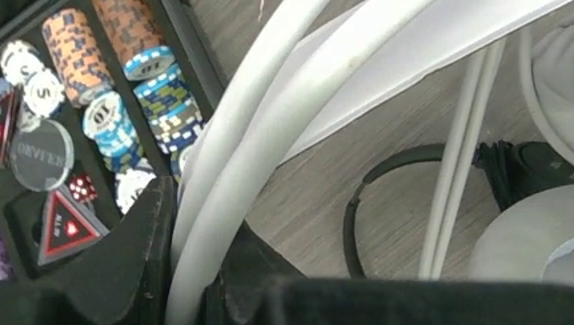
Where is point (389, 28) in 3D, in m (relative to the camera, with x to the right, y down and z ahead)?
(0.014, -0.019, 0.085)

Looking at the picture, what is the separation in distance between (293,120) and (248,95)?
13 millimetres

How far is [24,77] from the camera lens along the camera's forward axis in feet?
1.467

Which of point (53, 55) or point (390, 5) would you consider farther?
point (53, 55)

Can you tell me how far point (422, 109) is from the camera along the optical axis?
41.4 centimetres

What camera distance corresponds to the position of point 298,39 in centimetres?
9.7

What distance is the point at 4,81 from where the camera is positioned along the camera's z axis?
458 millimetres

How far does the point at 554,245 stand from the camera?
21.4 centimetres

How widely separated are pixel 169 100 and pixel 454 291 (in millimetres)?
375

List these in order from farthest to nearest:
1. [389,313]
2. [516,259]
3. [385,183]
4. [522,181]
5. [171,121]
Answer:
1. [385,183]
2. [171,121]
3. [522,181]
4. [516,259]
5. [389,313]

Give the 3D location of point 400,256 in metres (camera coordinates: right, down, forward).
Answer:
(0.076, 0.064, 0.420)

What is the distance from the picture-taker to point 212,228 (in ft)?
0.291

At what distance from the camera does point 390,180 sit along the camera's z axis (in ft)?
1.379

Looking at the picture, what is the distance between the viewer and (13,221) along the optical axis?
0.455 metres

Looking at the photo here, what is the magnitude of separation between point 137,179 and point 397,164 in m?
0.183

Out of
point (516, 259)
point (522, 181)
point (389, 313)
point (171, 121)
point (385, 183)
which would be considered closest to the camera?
point (389, 313)

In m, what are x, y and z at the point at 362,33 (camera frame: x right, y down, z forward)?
(0.011, -0.018, 0.084)

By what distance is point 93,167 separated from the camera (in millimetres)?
427

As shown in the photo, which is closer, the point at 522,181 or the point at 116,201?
the point at 522,181

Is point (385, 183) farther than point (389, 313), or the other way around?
point (385, 183)

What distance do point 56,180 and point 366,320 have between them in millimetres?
438

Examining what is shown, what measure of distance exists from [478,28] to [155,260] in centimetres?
6.8

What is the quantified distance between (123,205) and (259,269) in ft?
1.164
